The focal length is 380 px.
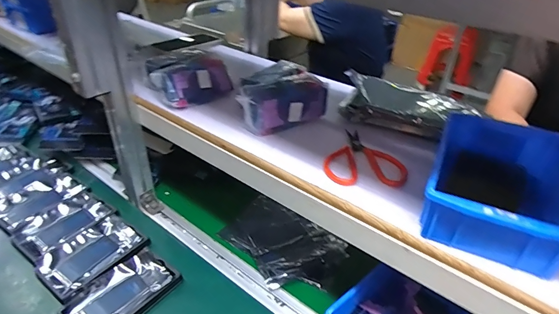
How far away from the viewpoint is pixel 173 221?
0.712 meters

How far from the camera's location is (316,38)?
4.123 feet

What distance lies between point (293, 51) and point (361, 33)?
271mm

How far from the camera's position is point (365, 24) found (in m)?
1.272

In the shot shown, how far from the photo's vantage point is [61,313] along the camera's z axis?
1.750 feet

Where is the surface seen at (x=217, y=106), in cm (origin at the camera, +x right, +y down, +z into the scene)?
(-10.6, -8.6, 63.3)

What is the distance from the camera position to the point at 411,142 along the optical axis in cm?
58.0

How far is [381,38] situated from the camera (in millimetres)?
1361

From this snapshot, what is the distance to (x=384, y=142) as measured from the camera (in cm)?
57.5

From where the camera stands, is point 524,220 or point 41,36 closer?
point 524,220

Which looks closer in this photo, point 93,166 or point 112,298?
point 112,298

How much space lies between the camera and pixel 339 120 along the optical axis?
59.5cm

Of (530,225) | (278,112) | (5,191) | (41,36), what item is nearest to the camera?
(530,225)

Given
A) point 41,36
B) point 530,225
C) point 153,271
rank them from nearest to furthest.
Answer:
1. point 530,225
2. point 153,271
3. point 41,36

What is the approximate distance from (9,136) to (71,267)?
498 millimetres

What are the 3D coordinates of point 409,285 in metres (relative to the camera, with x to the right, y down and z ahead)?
(0.196, 0.195, 0.573)

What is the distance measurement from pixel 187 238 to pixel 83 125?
418mm

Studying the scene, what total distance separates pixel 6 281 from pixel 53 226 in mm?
118

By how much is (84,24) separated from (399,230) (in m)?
0.498

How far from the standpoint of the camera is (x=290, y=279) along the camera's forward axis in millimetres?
604

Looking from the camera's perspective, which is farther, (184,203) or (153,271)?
(184,203)

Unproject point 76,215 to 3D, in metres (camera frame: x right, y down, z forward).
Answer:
(-0.381, 0.111, 0.702)

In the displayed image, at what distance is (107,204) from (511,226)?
0.665 m
